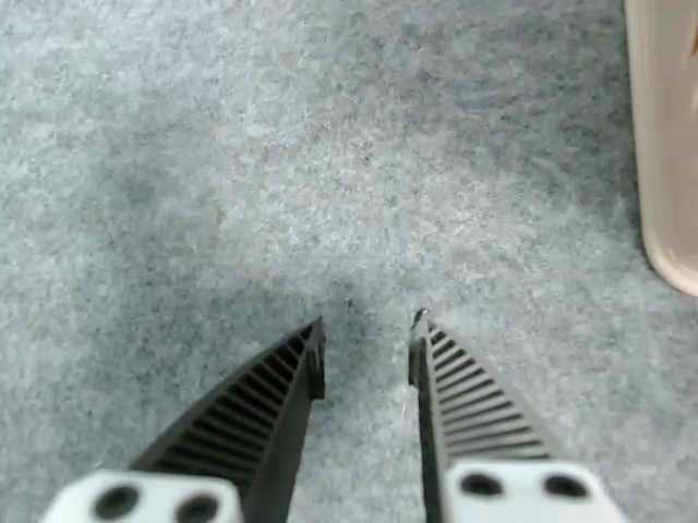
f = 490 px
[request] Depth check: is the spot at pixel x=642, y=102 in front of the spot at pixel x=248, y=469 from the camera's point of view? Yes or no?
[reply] no
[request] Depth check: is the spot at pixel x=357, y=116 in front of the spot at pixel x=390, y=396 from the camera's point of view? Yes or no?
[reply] no
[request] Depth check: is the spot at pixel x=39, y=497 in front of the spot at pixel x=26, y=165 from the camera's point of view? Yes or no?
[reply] yes
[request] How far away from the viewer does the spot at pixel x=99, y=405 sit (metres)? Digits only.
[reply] 0.167
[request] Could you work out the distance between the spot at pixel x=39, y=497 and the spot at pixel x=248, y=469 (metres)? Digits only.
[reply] 0.126
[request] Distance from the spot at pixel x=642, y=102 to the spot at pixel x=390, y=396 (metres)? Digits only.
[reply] 0.116
